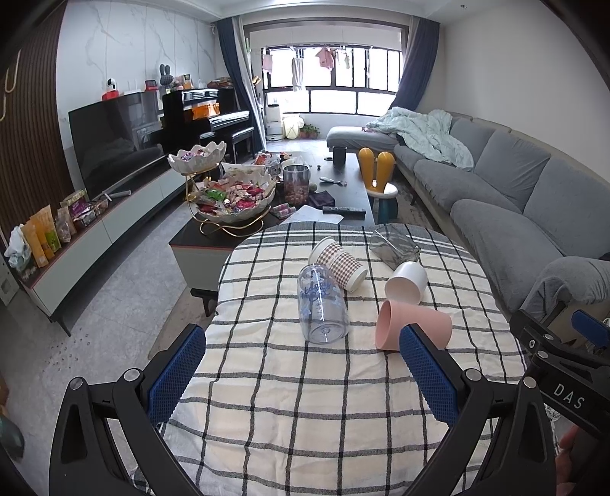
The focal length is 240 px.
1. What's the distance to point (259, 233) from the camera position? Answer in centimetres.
~57.3 cm.
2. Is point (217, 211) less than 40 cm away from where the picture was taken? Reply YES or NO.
NO.
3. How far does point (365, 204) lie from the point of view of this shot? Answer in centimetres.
~89.8 cm.
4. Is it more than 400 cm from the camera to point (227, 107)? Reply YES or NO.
NO.
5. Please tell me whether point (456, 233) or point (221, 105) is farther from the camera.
Point (221, 105).
